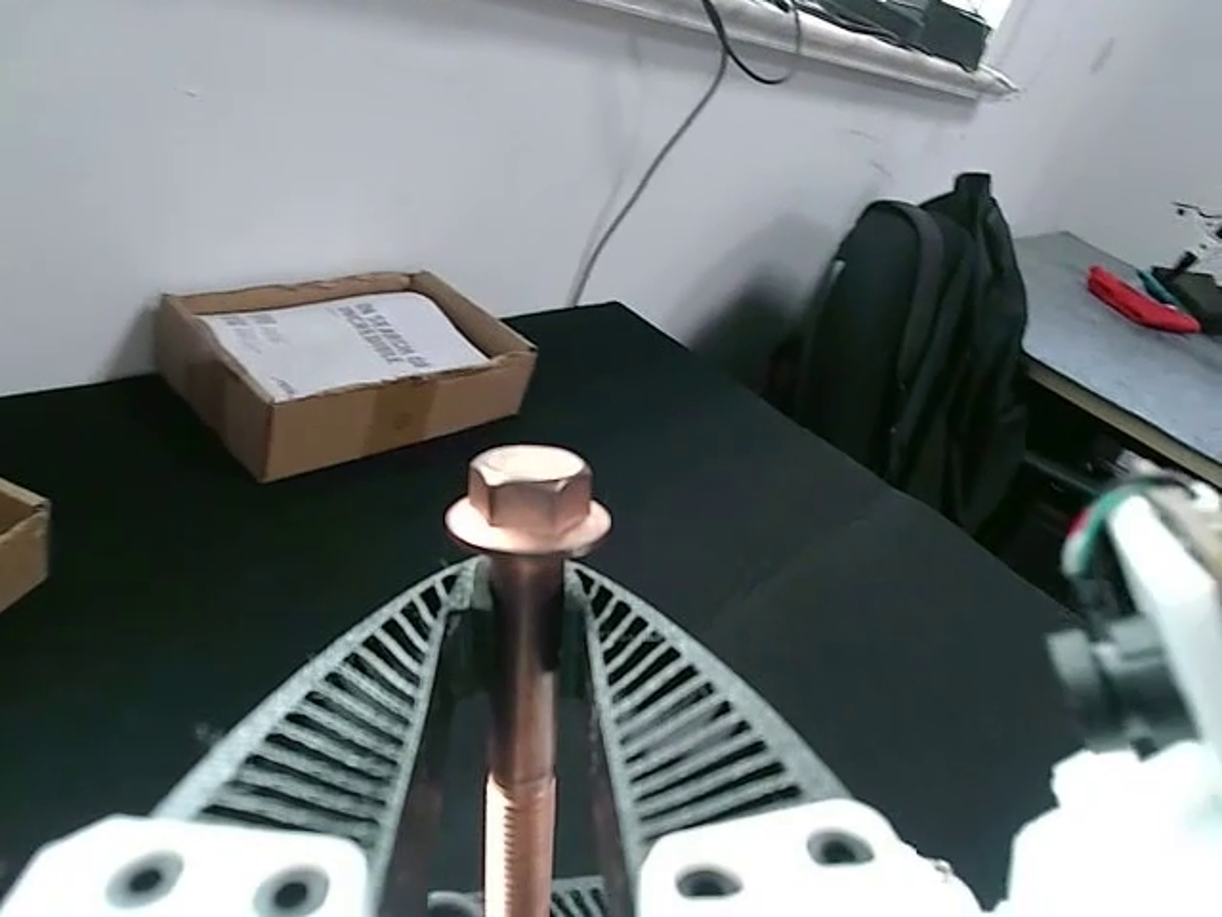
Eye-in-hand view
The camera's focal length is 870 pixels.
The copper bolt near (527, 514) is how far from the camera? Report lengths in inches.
About 4.7 inches
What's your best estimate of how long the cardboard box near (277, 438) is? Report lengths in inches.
About 8.8 inches
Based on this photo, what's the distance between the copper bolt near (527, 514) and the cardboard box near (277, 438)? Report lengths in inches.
About 14.7 inches
